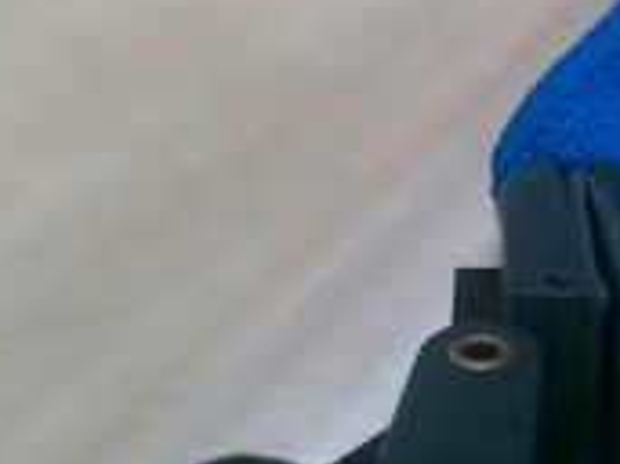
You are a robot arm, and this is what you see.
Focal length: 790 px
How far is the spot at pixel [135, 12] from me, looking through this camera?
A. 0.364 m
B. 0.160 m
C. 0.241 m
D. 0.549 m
B. 0.160 m
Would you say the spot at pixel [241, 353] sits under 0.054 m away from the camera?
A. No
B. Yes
A. No
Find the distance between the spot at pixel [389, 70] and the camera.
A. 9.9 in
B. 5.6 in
B. 5.6 in
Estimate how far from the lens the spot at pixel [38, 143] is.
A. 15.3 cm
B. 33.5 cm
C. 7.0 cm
A. 15.3 cm
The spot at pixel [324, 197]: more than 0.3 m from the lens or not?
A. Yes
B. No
B. No
